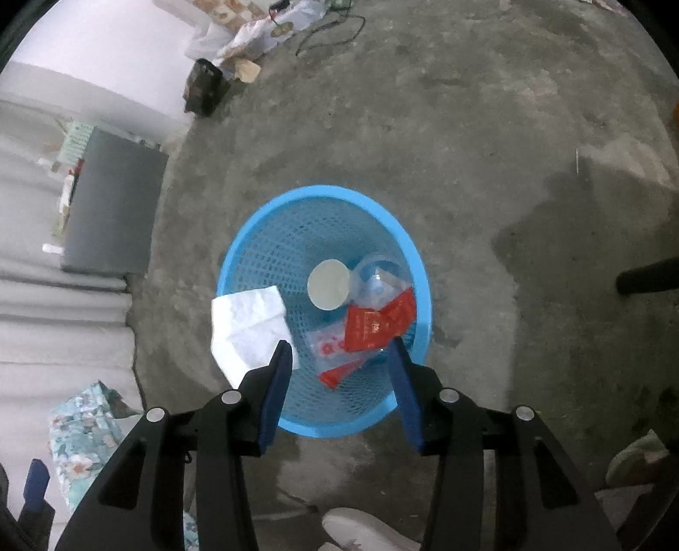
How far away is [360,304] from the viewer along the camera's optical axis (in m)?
0.376

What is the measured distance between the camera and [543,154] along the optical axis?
12.96 inches

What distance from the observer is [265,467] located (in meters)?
0.526

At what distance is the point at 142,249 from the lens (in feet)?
2.921

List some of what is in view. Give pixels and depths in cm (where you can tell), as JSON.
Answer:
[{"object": "floor", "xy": [470, 148], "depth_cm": 39.3}, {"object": "white tissue", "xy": [248, 329]}, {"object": "blue basket", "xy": [254, 264], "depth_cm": 33.3}, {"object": "clear bottle", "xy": [377, 282]}, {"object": "cup", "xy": [329, 285], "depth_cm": 38.6}]

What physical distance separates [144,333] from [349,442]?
3.140 feet

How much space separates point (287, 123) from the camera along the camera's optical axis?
1.992 ft

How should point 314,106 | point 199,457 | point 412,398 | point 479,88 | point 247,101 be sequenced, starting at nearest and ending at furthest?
point 199,457 → point 412,398 → point 479,88 → point 314,106 → point 247,101

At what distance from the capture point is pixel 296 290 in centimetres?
39.7

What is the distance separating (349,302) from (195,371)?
23.08 inches

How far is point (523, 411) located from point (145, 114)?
1347 mm

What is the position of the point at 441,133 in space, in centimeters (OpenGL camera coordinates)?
(18.7, 26.5, -42.0)

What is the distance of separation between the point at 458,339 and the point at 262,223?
336mm

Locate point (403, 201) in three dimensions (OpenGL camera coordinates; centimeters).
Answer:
(11.2, 13.0, -44.5)

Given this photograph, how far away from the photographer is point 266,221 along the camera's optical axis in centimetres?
30.1

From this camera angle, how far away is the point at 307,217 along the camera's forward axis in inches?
12.39

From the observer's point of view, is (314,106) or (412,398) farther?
(314,106)

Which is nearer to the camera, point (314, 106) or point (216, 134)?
point (314, 106)
